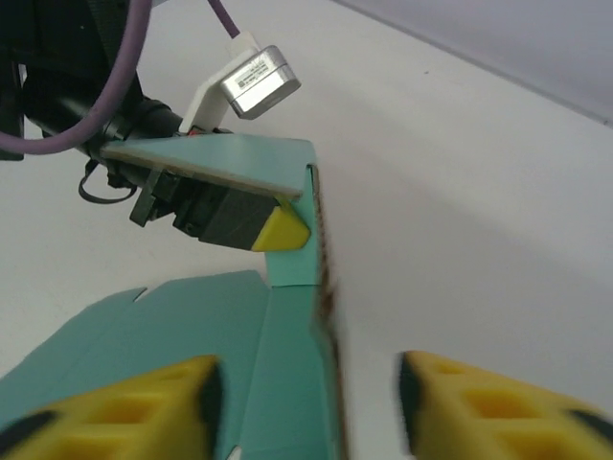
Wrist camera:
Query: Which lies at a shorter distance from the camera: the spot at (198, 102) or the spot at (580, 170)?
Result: the spot at (198, 102)
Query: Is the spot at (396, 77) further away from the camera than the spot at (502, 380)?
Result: yep
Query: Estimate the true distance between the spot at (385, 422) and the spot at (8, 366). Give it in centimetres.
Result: 31.0 cm
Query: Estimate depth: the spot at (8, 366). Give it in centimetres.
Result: 30.9 cm
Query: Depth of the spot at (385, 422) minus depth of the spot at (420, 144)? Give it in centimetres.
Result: -13.5 cm
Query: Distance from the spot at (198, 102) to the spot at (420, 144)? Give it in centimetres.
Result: 26.6 cm
